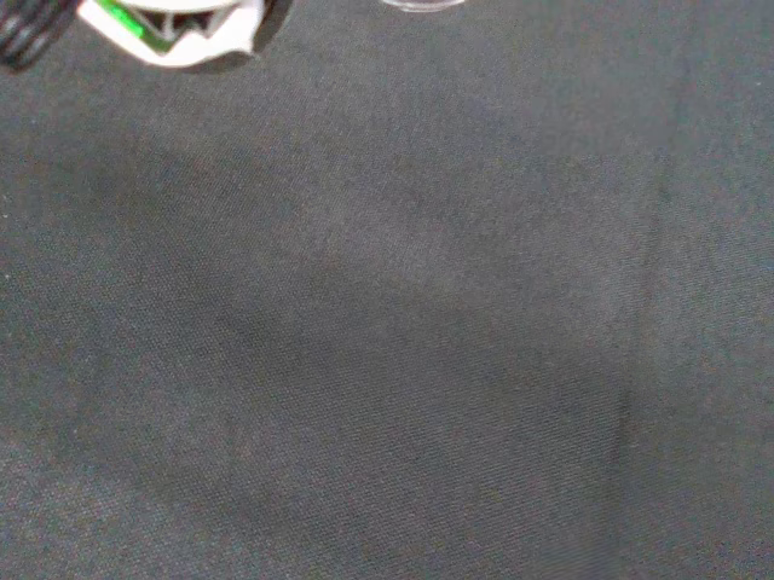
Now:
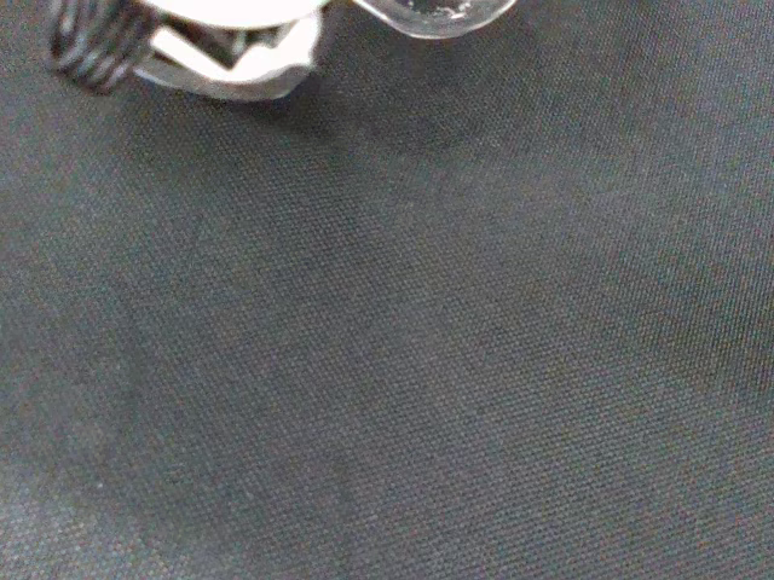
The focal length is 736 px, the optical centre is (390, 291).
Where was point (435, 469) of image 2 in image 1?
[290, 425]
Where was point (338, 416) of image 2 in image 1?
[228, 392]
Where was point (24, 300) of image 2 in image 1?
[27, 317]
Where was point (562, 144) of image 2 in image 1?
[384, 224]
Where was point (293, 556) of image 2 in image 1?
[196, 476]
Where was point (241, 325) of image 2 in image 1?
[167, 335]
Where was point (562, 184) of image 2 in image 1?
[383, 250]
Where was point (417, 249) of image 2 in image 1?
[285, 289]
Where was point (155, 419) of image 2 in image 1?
[110, 392]
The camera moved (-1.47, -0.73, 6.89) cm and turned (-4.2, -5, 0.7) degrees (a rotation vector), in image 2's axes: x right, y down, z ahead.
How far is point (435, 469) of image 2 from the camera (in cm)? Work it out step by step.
Match in image 1: (290, 425)
Lens distortion: small
Without the rotation = (290, 425) rotated by (4.2, 5, -0.7) degrees = (357, 370)
Parallax in y = 370 - 469 = -99 px
Pixels from centre = 370 - 291 = 79 px
Depth = (focal length × move down - pixels from centre × move ahead) / parallax = (736 × (-0.73) - 79 × 6.89) / (-99) = (-537.28 - 544.31) / (-99) = -1081.59 / (-99) = 10.9 cm
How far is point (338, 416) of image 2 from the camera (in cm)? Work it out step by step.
Match in image 1: (228, 392)
Lens distortion: small
Without the rotation = (228, 392) rotated by (4.2, 5, -0.7) degrees = (296, 338)
Parallax in y = 338 - 416 = -78 px
Pixels from centre = 338 - 291 = 47 px
Depth = (focal length × move down - pixels from centre × move ahead) / parallax = (736 × (-0.73) - 47 × 6.89) / (-78) = (-537.28 - 323.83) / (-78) = -861.11 / (-78) = 11.0 cm
